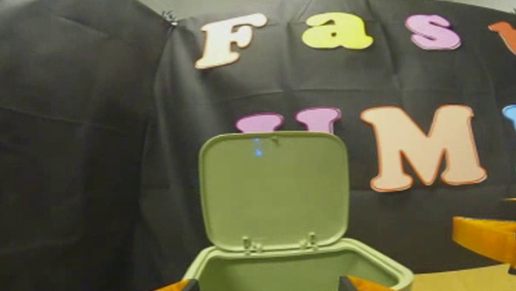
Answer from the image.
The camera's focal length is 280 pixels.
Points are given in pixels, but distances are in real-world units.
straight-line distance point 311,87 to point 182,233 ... 71 centimeters
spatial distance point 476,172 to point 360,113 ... 39 centimeters
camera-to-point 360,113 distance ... 73 centimeters
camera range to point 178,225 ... 90 centimeters
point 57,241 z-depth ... 51 centimeters
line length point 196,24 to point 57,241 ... 104 centimeters
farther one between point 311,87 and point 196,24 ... point 196,24
